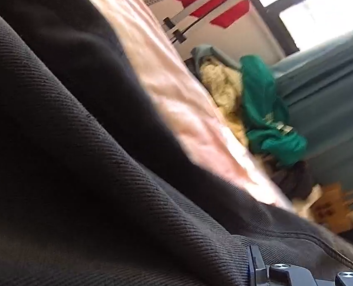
Operator: Tell me how far into the scene the spot at <344, 73> sits, measured from the camera. Measure in meters. Number only.
Robot: 1.54
Operator: What's the 3D distance the spot at <344, 73> to the spot at <300, 141> in meters? Number only.
Robot: 0.54
Operator: Would you say the spot at <344, 65> lies more than 0.86 m from where the camera is?
Robot: yes
Operator: distance camera the spot at <300, 141>
Measure in meters. Number only.
Robot: 1.42
Operator: How far off is the spot at <220, 22> from the spot at <344, 65> in meters? Number only.
Robot: 0.78
Operator: is the spot at <220, 22> behind the spot at <313, 18> depth-wise
Robot: no
